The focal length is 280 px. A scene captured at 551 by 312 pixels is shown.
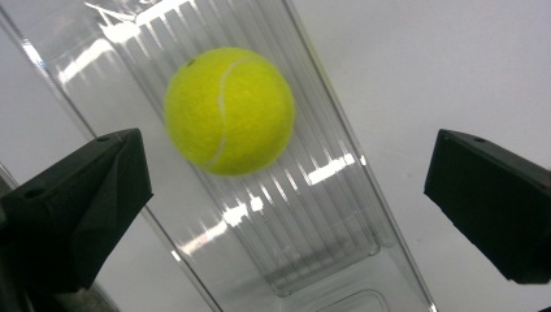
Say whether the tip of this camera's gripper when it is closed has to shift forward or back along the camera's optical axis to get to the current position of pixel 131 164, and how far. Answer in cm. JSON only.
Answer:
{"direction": "back", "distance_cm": 2.7}

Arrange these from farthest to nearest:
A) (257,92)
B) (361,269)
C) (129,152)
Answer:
(361,269) → (257,92) → (129,152)

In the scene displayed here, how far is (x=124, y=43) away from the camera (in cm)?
17.3

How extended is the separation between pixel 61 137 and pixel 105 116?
3.4 centimetres

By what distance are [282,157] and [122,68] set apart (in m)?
0.117

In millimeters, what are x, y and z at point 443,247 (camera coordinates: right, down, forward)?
(131, 71, 218)

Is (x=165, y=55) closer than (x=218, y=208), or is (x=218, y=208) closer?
(x=165, y=55)

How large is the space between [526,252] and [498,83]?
169 mm

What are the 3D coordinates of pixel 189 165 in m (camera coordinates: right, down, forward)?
(-0.060, 0.006, 0.194)

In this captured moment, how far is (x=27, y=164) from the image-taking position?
0.627ft

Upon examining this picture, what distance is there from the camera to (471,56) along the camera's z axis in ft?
0.596

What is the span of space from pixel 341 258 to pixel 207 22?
190 mm

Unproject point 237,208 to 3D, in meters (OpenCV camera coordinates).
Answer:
(-0.028, 0.038, 0.203)

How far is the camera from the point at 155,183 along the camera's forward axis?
0.644ft

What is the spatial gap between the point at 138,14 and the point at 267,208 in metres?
0.149

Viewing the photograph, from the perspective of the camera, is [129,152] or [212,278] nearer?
[129,152]

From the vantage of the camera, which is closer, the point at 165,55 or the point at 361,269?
the point at 165,55

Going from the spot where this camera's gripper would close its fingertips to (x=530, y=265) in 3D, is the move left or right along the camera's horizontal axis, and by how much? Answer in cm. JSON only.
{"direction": "right", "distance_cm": 5.3}

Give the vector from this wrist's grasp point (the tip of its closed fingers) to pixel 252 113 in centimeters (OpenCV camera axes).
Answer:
(-1.5, -1.4, 1.4)

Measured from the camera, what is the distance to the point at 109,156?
0.070m

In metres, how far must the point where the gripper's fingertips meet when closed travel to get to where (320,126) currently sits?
0.088

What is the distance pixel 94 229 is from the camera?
2.52 inches

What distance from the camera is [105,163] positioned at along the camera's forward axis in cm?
6.8

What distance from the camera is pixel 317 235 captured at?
0.692 ft

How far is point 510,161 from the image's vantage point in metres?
0.069

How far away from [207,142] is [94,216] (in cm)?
6.5

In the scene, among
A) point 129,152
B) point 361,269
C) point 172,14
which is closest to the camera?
point 129,152
